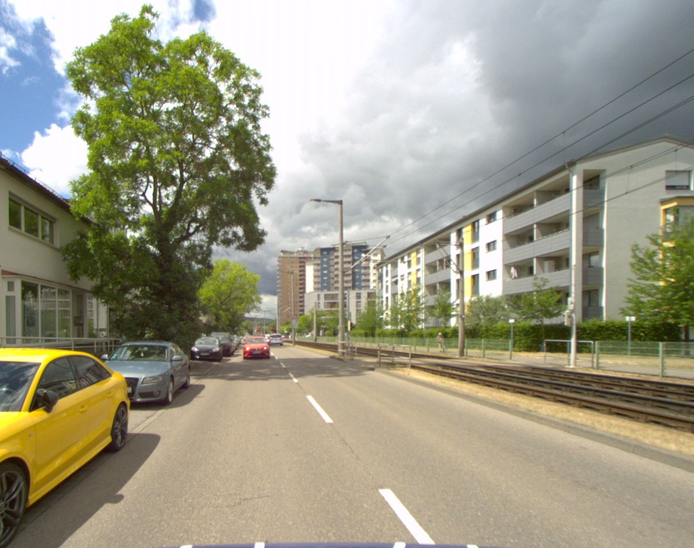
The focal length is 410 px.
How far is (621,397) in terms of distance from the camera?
12.2 meters

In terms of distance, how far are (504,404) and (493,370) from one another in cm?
971

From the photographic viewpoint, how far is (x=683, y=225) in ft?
96.5

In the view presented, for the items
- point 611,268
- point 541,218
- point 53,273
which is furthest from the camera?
point 541,218

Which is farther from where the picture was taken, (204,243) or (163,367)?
(204,243)

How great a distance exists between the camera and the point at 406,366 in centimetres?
1871

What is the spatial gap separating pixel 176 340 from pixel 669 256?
2777 centimetres

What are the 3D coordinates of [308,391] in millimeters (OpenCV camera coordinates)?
(-1114, 3237, 11163)

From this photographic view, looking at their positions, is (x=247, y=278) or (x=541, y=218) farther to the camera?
(x=247, y=278)

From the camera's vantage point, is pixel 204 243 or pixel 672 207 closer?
pixel 204 243

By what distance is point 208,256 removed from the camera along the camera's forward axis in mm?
22709

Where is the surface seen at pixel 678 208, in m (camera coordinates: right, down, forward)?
(18.96, -3.49, 30.25)

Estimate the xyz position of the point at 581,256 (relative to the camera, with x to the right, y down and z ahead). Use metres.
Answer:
(15.62, -0.88, 33.47)

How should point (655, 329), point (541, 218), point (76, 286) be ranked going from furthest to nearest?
point (541, 218)
point (655, 329)
point (76, 286)

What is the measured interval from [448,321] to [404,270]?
74.5 ft

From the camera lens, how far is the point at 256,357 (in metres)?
24.6

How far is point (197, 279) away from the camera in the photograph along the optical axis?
54.3 feet

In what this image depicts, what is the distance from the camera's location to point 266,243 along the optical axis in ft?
69.8

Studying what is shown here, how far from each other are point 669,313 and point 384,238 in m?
17.2

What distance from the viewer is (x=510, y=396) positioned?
38.5 feet

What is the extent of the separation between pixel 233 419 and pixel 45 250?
41.1ft

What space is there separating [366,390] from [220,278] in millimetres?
35424

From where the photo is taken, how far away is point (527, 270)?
4208 centimetres
